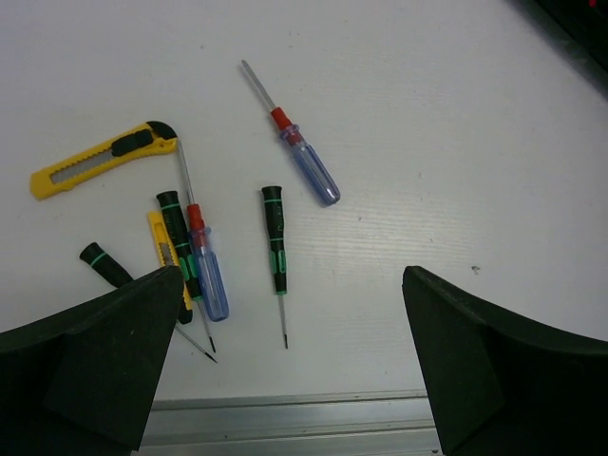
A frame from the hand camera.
Which side of the black-and-green screwdriver at (273, 201) is the inner side, facing the black-and-green handle at (167, 199), in the image, left or right? Return JSON.
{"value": "left"}

Which side of the yellow utility knife at (153, 138), right or left as the camera sees it, would you poke so that it slides farther from the black-and-green screwdriver at (273, 201)? Return JSON.
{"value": "right"}

Which way should the yellow utility knife at (153, 138) slide to reach the nearer side edge of the photo, left or right? Return JSON.
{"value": "left"}

